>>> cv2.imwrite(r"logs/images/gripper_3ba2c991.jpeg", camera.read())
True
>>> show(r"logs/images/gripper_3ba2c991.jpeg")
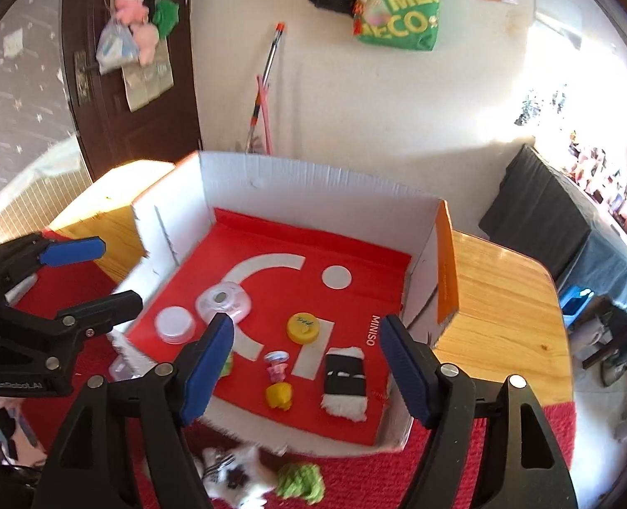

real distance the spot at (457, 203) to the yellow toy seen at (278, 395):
1340 millimetres
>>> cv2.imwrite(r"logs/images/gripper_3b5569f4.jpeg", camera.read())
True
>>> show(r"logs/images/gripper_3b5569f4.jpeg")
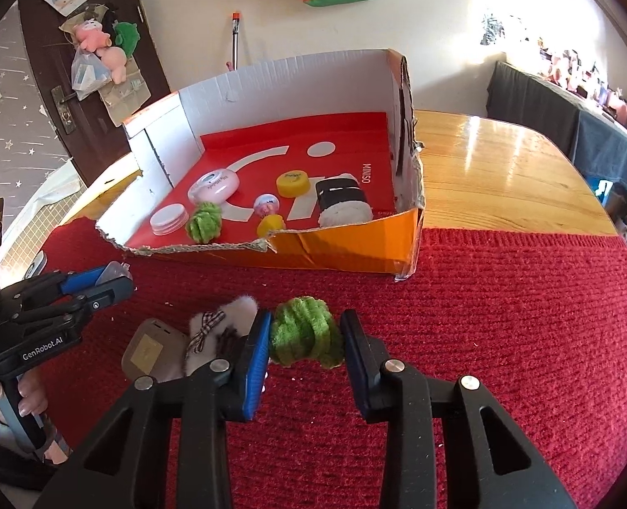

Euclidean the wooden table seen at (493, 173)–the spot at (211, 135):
357 millimetres
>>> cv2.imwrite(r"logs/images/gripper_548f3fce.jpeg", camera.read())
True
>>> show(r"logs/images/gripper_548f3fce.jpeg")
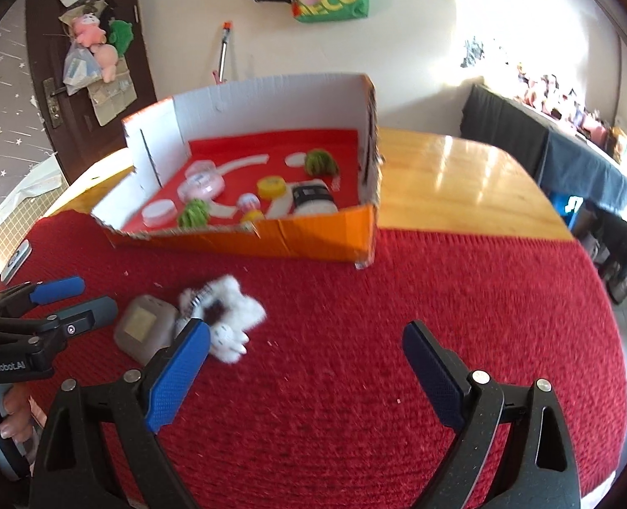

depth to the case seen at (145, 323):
142 millimetres
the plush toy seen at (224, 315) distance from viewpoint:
151 millimetres
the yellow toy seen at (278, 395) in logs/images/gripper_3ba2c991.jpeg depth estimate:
187 millimetres
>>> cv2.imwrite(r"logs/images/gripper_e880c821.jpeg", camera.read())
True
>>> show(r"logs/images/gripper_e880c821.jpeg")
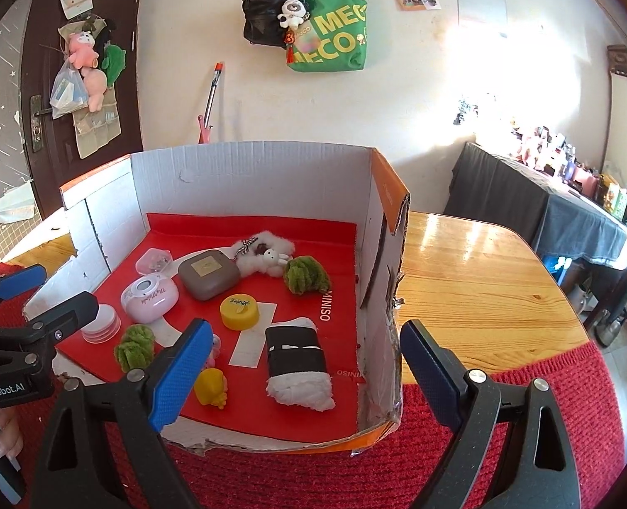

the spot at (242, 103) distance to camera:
1074 millimetres
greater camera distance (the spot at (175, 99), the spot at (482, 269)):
The spot at (175, 99)
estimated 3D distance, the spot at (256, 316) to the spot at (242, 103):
1229 millimetres
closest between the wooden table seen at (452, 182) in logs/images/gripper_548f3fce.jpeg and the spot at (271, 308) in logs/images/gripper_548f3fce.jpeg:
The spot at (271, 308) in logs/images/gripper_548f3fce.jpeg
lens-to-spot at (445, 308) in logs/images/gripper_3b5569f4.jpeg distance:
134 millimetres
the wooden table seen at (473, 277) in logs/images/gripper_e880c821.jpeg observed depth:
248 millimetres
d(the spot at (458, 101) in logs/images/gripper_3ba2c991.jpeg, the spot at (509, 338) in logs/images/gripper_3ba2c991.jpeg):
1060 millimetres
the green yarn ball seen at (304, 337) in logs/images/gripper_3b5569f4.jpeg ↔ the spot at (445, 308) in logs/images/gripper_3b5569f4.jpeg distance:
87 millimetres
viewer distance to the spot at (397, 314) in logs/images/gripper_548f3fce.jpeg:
161 millimetres
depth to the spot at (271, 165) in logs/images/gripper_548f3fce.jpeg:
309 millimetres
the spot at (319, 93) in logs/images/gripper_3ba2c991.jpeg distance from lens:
1077 millimetres
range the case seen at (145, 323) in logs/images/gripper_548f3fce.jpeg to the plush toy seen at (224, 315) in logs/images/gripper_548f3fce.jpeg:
59 millimetres
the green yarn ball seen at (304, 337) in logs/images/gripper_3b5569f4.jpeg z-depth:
102 millimetres
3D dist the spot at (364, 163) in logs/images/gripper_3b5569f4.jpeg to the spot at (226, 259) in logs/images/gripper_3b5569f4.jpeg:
163 millimetres
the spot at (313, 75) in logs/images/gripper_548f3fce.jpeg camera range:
261 millimetres
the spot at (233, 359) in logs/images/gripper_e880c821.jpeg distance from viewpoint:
157 millimetres
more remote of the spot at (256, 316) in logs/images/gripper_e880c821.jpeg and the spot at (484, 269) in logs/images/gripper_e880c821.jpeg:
The spot at (484, 269) in logs/images/gripper_e880c821.jpeg
